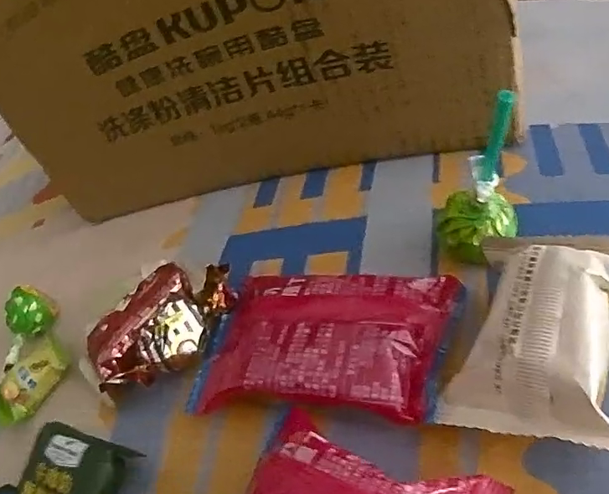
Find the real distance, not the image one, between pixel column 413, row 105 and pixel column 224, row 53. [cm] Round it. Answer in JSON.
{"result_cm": 8}
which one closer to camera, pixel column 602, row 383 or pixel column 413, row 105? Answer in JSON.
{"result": "pixel column 602, row 383"}
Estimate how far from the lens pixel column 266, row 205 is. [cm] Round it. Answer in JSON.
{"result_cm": 23}
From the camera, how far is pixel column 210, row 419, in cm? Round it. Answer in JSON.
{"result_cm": 16}
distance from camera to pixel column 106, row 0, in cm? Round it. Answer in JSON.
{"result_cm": 17}
